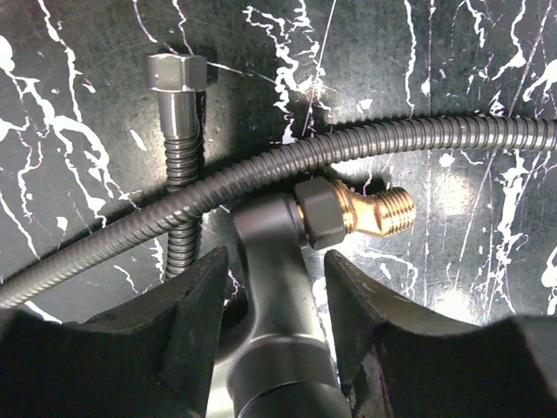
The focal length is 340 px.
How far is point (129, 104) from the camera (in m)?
0.145
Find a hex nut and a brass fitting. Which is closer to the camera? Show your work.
Hex nut: pixel (172, 73), depth ≈ 12.1 cm
Brass fitting: pixel (381, 213), depth ≈ 14.3 cm
Depths: 12.1 < 14.3
Answer: hex nut
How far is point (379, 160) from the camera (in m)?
0.159
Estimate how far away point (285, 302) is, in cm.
14.3
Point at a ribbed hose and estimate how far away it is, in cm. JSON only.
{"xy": [285, 161], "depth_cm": 14.1}
